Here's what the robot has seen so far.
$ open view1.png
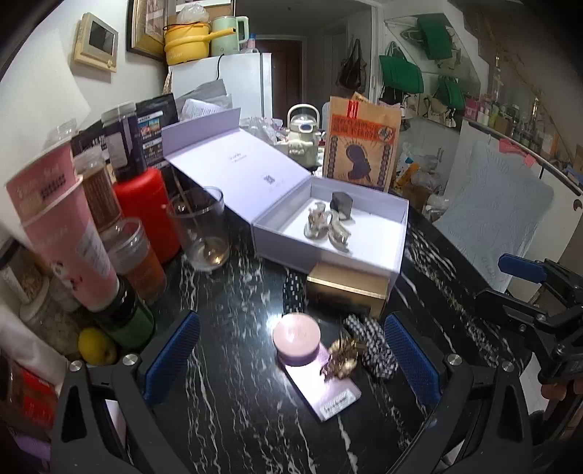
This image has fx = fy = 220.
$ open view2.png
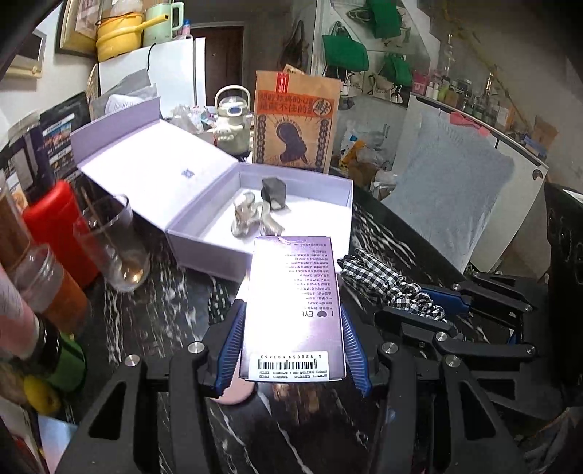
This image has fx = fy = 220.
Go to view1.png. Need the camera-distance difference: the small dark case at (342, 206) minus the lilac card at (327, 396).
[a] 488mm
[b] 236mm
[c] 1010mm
b
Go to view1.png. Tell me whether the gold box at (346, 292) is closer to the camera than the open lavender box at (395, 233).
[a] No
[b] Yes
b
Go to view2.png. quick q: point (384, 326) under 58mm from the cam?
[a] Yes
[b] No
b
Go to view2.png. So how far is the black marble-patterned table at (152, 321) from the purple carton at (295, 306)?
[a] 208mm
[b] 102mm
a
